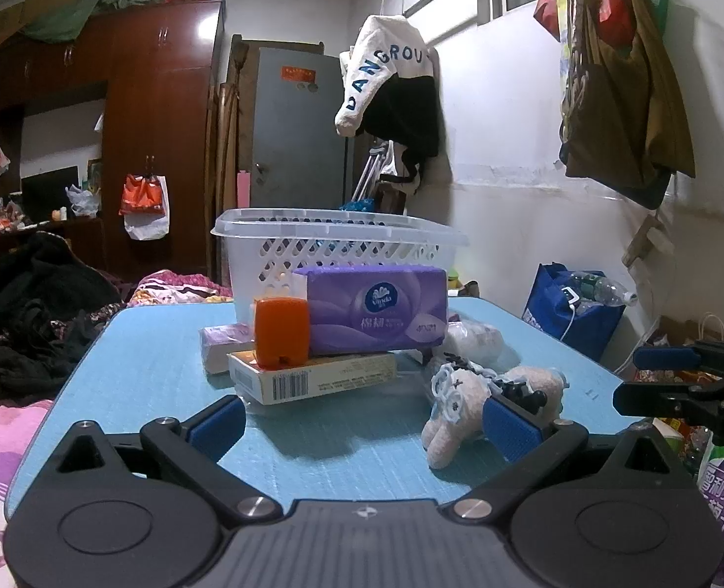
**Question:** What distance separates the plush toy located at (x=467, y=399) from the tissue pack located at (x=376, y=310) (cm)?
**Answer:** 10.3 centimeters

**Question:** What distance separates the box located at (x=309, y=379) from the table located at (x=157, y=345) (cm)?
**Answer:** 21.6 centimeters

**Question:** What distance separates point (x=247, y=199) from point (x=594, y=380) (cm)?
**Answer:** 272.5 centimeters

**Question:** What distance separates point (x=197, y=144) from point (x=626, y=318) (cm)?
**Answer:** 250.0 centimeters

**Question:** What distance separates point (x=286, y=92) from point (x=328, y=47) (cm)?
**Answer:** 66.7 centimeters

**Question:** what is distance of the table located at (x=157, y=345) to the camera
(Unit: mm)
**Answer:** 357 millimeters

